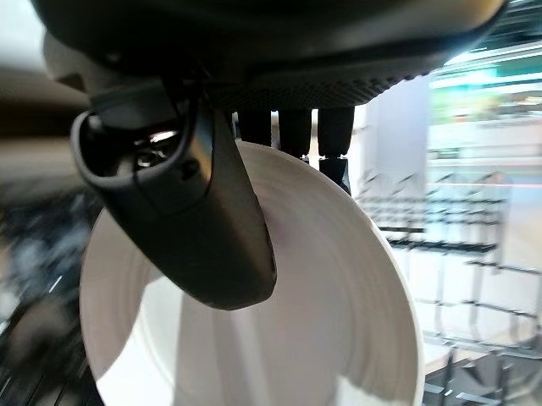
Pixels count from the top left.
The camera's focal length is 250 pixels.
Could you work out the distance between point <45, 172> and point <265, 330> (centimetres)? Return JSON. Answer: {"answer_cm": 14}
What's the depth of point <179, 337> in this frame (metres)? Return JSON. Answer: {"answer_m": 0.15}
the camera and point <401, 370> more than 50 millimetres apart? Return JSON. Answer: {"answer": true}
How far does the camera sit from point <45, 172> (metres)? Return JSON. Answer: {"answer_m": 0.13}
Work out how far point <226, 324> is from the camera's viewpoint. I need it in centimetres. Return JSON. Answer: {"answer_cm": 14}
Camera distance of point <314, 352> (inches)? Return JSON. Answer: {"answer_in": 5}
